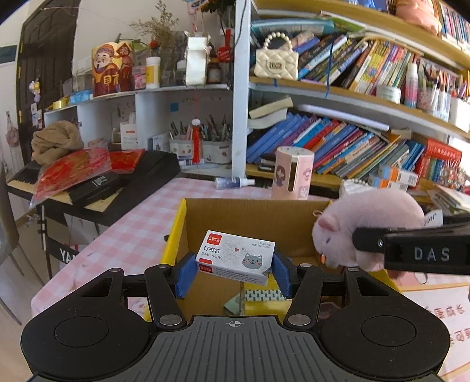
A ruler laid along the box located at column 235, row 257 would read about 47 mm.
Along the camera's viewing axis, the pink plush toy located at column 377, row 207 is 140 mm out.
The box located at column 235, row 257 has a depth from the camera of 135 mm.
